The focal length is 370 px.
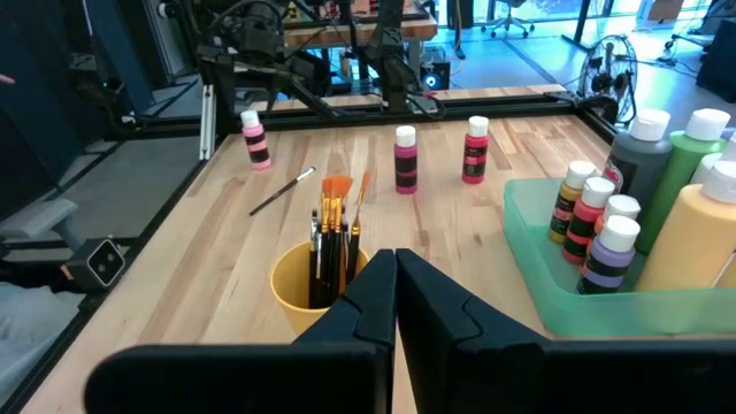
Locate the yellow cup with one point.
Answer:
(294, 301)

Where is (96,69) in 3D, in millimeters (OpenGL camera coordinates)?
(-506, 249, -691)

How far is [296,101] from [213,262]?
51.8cm

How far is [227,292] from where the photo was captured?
424 mm

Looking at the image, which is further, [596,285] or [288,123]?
[288,123]

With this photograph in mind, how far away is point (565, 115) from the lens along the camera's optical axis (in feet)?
2.458

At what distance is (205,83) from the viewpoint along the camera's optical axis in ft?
2.372

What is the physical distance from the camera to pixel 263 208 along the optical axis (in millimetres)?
558

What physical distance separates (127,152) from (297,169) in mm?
2651

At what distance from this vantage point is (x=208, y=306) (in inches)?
16.14

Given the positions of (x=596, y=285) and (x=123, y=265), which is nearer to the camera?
(x=596, y=285)

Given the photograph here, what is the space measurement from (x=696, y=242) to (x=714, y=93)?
3.509 m

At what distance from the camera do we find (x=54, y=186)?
2301mm

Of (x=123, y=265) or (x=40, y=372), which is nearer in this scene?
(x=40, y=372)

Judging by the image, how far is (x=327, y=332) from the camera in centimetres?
6.0

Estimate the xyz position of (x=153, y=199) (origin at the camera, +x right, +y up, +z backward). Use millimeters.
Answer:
(-1235, 18, -2154)

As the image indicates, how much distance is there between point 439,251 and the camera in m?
0.457

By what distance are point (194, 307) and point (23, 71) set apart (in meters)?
2.722
